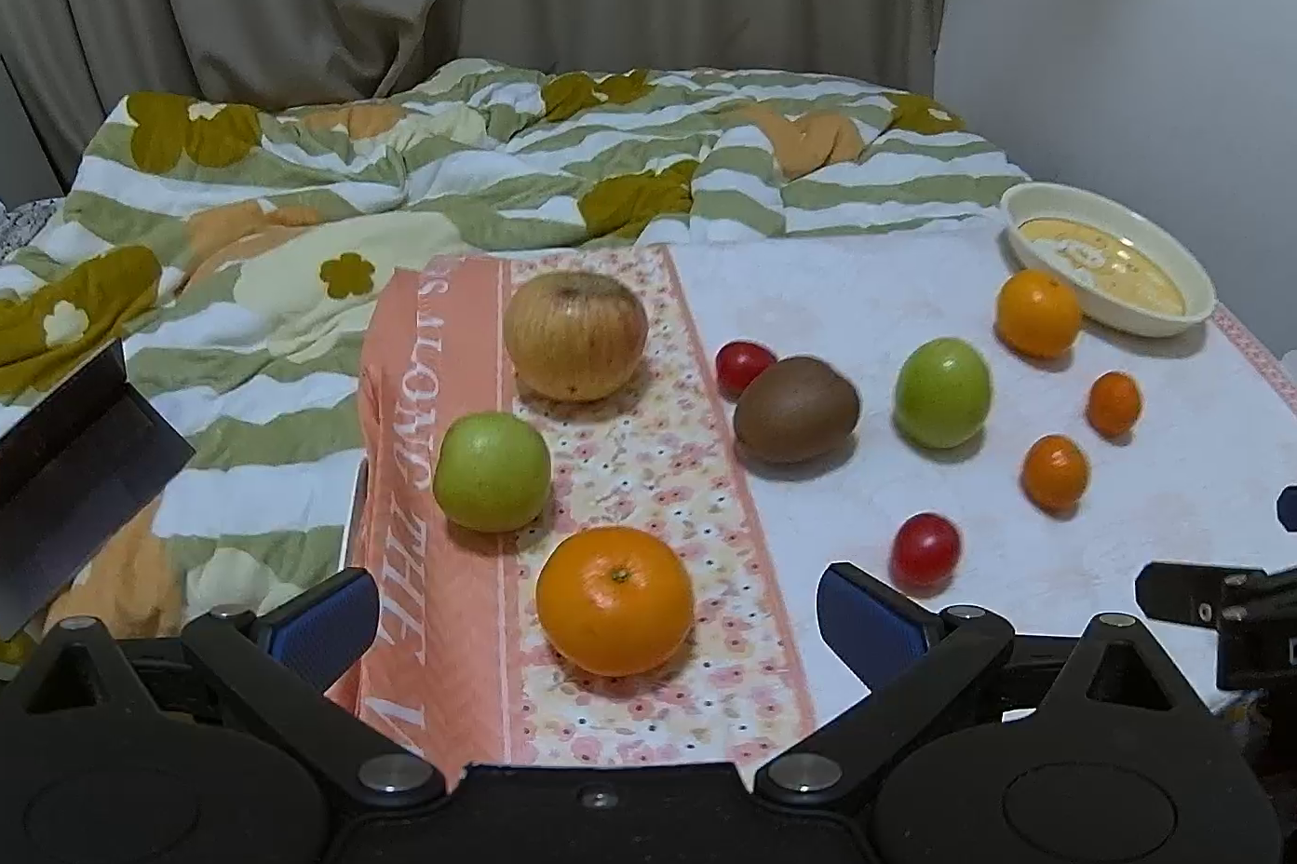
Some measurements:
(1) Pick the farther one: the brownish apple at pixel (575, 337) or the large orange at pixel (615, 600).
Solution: brownish apple
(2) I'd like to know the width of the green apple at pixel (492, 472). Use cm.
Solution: 4.9
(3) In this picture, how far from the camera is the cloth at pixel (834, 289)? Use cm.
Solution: 43.6
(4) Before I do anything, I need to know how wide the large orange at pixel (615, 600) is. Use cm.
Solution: 5.7
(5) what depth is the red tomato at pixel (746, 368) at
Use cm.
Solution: 35.2
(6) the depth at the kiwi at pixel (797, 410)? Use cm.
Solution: 31.1
